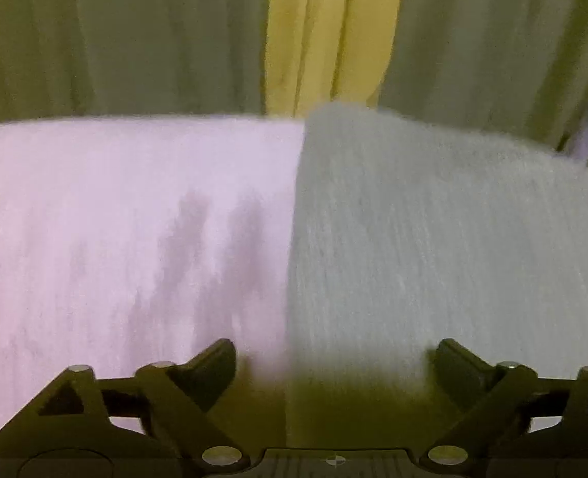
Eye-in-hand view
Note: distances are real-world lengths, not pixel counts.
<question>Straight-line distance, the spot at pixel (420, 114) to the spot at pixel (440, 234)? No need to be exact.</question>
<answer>About 91cm</answer>
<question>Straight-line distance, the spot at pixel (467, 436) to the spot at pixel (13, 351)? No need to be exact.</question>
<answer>About 25cm</answer>
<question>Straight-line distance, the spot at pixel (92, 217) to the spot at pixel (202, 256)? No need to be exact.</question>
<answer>About 10cm</answer>
